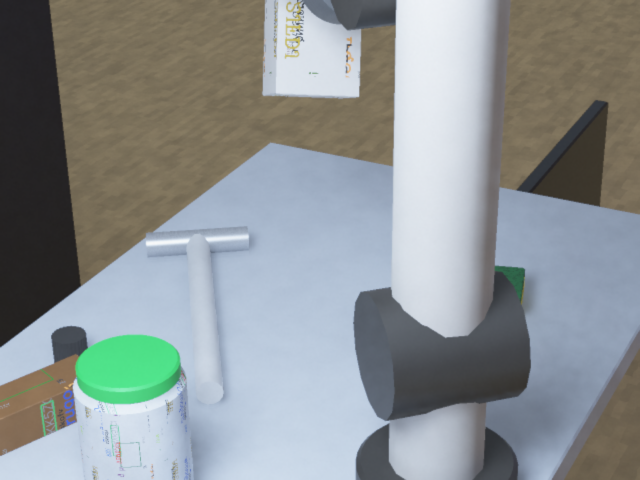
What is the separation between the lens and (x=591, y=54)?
4334 mm

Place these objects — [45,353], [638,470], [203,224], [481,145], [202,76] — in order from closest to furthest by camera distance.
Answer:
[481,145] < [45,353] < [203,224] < [638,470] < [202,76]

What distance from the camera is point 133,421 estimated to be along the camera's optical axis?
1063mm

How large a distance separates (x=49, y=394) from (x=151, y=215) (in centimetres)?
219.7

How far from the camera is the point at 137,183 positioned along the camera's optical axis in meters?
3.57

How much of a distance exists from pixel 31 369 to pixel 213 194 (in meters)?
0.40

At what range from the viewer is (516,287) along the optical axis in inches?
55.06

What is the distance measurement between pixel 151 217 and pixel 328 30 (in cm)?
217.6

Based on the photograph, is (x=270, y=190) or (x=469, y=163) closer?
(x=469, y=163)

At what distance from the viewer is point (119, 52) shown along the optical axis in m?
4.42

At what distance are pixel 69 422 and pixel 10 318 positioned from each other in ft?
2.38

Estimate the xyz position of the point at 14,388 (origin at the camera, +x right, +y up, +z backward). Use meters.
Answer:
(-0.269, -0.131, -1.233)

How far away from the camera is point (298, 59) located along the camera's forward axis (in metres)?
1.26

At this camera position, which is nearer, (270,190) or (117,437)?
(117,437)

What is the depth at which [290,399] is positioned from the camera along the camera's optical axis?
1276 millimetres

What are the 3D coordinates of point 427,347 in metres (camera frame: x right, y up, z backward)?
(0.079, -0.079, -1.031)

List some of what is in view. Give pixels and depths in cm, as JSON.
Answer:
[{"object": "hammer", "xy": [201, 294], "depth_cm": 139.7}]

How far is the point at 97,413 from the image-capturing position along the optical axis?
1065 mm
